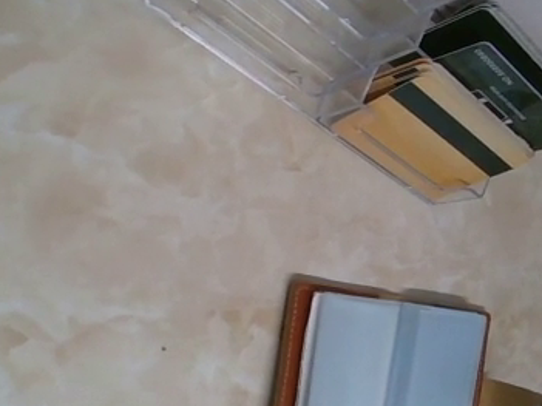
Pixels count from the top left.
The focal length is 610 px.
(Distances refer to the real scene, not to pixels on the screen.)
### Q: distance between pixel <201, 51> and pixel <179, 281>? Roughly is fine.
~4 in

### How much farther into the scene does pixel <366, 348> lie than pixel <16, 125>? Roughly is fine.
~4 in

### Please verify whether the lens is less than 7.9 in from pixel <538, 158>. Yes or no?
No

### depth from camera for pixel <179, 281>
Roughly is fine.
~10 in

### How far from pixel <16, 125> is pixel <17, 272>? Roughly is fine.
~2 in

